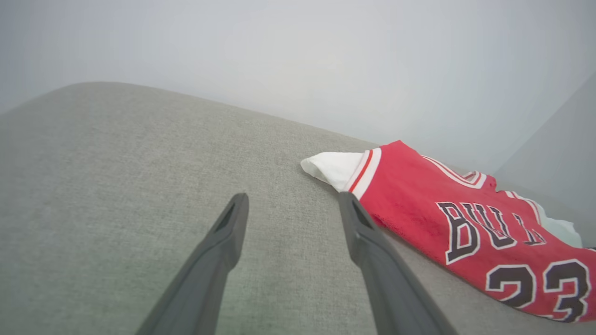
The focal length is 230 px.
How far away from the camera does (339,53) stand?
0.476m

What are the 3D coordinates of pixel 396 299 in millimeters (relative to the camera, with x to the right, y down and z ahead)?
(26, 33, 61)

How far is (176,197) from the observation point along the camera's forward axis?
19.7 cm

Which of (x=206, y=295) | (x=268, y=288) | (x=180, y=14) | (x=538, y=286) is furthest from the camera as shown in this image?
(x=180, y=14)

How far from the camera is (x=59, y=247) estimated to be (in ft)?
0.480

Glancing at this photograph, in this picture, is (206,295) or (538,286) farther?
(538,286)

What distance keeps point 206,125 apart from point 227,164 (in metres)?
0.087

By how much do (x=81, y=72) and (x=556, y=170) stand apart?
54.75 inches

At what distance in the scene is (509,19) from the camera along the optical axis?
0.438 m

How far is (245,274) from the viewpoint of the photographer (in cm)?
16.5

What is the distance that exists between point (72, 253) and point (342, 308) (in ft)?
0.618

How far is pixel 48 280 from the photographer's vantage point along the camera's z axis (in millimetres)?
131

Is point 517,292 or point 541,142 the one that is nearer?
point 517,292

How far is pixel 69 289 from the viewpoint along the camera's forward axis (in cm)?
13.1

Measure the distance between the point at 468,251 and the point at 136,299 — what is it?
261mm

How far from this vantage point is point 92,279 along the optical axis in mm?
138

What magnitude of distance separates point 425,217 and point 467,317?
8.8 cm

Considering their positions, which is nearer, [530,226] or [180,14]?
[530,226]

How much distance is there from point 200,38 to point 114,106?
0.828ft

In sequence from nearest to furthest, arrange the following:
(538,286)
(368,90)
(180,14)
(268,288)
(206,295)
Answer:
(206,295) → (268,288) → (538,286) → (180,14) → (368,90)

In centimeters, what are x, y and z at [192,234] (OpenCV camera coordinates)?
(-8.2, 4.4, 17.6)

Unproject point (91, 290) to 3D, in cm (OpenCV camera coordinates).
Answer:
(-12.7, 6.9, 13.4)

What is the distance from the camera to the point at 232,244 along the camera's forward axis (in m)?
0.082
